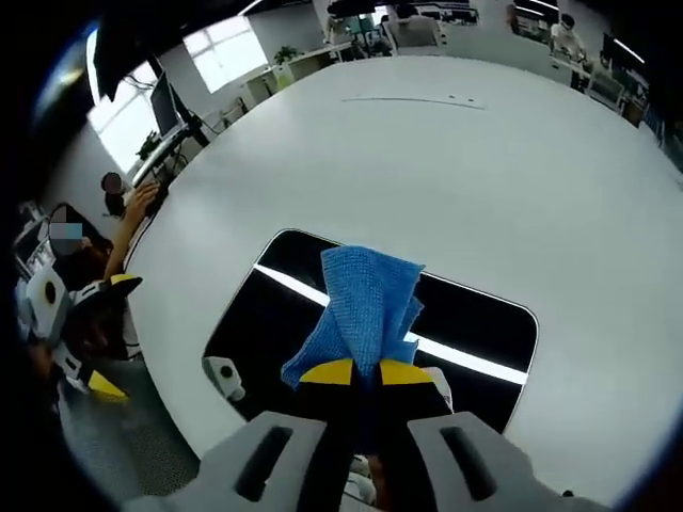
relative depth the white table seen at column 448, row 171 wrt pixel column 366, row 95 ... -18 centimeters
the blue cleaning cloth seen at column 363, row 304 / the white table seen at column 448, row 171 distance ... 18 centimeters
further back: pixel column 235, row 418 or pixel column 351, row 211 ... Pixel column 351, row 211
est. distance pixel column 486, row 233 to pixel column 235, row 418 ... 26 centimeters
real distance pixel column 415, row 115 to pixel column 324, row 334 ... 33 centimeters
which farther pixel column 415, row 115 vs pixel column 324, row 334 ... Pixel column 415, row 115
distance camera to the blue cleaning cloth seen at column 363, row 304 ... 11 centimeters
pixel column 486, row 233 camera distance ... 16 centimeters
